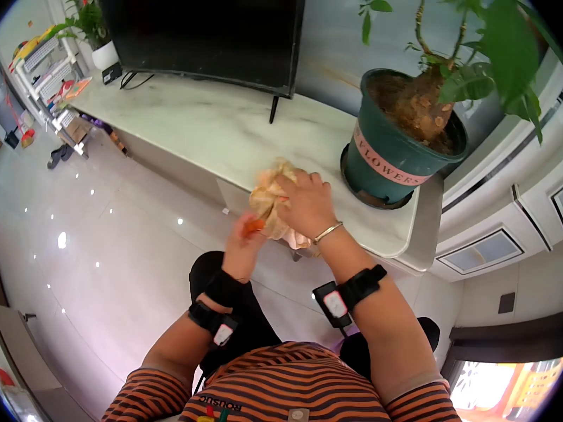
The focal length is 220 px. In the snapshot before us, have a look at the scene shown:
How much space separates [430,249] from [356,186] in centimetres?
25.7

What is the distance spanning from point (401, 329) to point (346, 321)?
0.081 meters

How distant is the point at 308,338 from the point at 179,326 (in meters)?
0.583

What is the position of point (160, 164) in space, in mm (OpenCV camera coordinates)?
(-448, -174, 701)

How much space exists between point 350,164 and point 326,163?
0.216 ft

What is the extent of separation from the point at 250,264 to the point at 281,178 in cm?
16.3

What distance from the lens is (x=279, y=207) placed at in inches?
15.18

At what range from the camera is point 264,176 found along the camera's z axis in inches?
15.57

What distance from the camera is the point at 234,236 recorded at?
360mm

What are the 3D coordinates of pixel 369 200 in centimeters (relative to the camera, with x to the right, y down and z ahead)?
(18.3, -2.1, 42.1)

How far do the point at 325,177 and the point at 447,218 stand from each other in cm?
42.4

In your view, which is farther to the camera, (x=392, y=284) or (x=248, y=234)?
(x=248, y=234)

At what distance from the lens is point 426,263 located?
43.2 cm

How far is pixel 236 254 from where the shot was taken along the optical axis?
0.341 meters

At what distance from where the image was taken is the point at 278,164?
0.415 meters

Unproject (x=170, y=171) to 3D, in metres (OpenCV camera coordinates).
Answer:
(-0.403, -0.144, 0.703)

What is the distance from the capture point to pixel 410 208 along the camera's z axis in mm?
427

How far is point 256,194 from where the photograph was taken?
41.6 centimetres

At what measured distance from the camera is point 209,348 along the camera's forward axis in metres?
0.289

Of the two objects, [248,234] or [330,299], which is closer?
[330,299]
